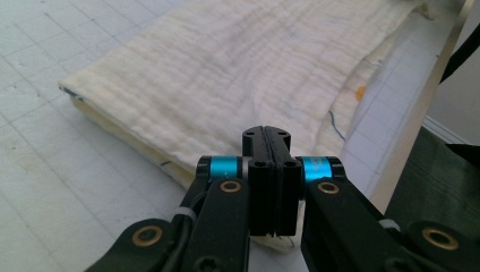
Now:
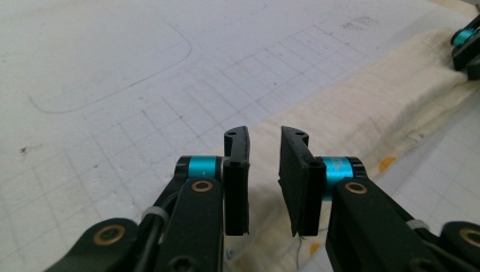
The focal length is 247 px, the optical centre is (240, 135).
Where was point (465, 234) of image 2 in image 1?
on the gripper
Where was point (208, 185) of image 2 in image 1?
on the gripper
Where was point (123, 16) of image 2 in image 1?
out of view
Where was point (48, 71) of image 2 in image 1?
out of view
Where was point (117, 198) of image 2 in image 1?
[17, 91]
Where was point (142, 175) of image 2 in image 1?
[48, 70]
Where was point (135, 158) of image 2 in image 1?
[38, 55]
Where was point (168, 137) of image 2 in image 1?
[78, 37]
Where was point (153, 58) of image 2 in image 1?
out of view
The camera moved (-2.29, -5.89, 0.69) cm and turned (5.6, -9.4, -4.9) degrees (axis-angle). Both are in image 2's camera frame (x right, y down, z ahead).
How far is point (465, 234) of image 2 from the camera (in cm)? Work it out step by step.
Match in image 1: it moves with the camera, so can't triangulate
Depth by eye: about 5.4 cm
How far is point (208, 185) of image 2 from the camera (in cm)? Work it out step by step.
Match in image 1: it moves with the camera, so can't triangulate
Depth by eye: about 7.0 cm
